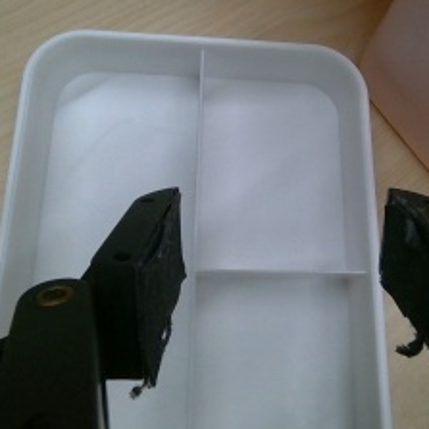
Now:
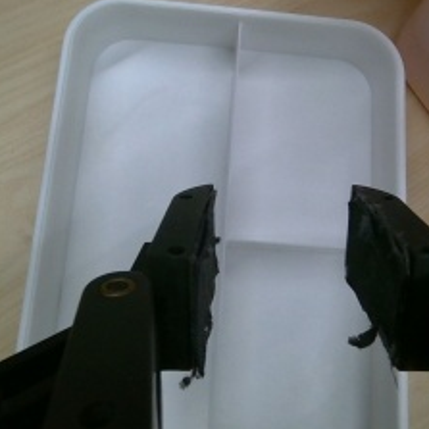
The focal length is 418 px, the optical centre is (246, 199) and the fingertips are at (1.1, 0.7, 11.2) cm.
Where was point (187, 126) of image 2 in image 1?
[154, 156]
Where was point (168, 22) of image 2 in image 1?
[131, 53]
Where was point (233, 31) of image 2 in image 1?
[197, 60]
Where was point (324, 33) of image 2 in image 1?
[287, 58]
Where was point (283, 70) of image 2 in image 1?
[249, 96]
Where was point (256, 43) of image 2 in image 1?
[221, 71]
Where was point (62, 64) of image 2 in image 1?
[22, 99]
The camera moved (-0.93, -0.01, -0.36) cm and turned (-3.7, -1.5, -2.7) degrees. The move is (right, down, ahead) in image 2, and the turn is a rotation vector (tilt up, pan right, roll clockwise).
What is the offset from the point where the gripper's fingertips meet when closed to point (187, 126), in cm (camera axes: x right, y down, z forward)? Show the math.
In image 1: (154, 156)
Lens distortion: small
Corrected for the turn = (154, 156) rotated by (3.7, 1.5, 2.7) degrees = (167, 125)
Disparity in x = 167 - 187 = -20 px
Pixels from centre = 167 - 246 = -79 px
Depth = (focal length * move right - pixels from centre * move ahead) / disparity = (418 * (-0.93) - (-79) * (-0.36)) / (-20) = (-388.74 - 28.44) / (-20) = -417.18 / (-20) = 20.9 cm
Right of the camera = (x - centre x) * depth / focal length = (187 - 246) * 20.9 / 418 = -2.9 cm
Down from the camera = (y - centre y) * depth / focal length = (126 - 199) * 20.9 / 418 = -3.6 cm
Offset = (right, down, depth) - fingertips = (-2.9, -3.6, 20.9) - (1.1, 0.7, 11.2) = (-4.0, -4.3, 9.7) cm
Between the fingers? no
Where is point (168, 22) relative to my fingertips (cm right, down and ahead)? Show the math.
In image 1: (131, 53)
Lens distortion: small
Corrected for the turn = (131, 53) rotated by (3.7, 1.5, 2.7) degrees = (148, 18)
Disparity in x = 148 - 168 = -20 px
Pixels from centre = 148 - 246 = -98 px
Depth = (focal length * move right - pixels from centre * move ahead) / disparity = (418 * (-0.93) - (-98) * (-0.36)) / (-20) = (-388.74 - 35.28) / (-20) = -424.02 / (-20) = 21.2 cm
Right of the camera = (x - centre x) * depth / focal length = (168 - 246) * 21.2 / 418 = -4.0 cm
Down from the camera = (y - centre y) * depth / focal length = (22 - 199) * 21.2 / 418 = -9.0 cm
Offset = (right, down, depth) - fingertips = (-4.0, -9.0, 21.2) - (1.1, 0.7, 11.2) = (-5.1, -9.7, 10.0) cm
Between the fingers? no
